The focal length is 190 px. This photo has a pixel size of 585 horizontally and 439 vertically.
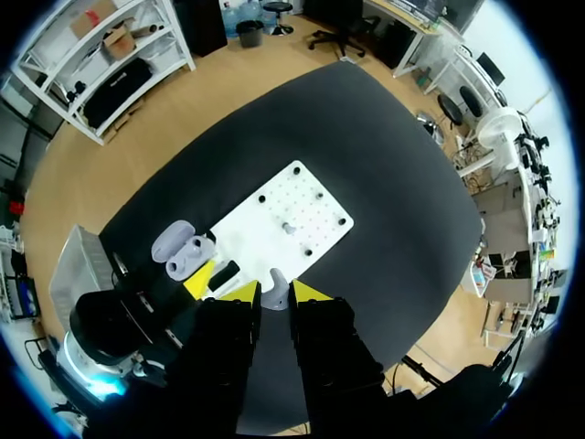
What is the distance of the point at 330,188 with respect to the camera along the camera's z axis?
1.147 ft

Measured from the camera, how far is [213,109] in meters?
1.233

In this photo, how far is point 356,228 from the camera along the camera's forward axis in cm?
33.7

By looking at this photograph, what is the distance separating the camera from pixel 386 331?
302 millimetres

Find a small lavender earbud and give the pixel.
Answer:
(273, 297)

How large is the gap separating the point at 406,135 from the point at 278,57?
1.615 m

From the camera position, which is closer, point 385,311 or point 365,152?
point 385,311

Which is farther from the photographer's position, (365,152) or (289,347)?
(365,152)

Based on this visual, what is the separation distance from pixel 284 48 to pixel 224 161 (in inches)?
72.71

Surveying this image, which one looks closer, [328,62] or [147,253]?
[147,253]

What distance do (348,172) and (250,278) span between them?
26.7 cm

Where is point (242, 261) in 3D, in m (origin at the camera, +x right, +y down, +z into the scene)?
(-0.065, 0.081, 0.316)

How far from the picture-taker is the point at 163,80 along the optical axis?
131.0 cm

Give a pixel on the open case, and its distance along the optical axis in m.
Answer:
(183, 251), 0.154 m

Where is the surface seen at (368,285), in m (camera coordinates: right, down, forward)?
(0.164, 0.136, 0.319)

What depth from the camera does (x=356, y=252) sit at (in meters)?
0.329

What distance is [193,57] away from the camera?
4.493ft

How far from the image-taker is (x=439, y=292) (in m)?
0.316

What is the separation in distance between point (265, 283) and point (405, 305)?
29.8cm
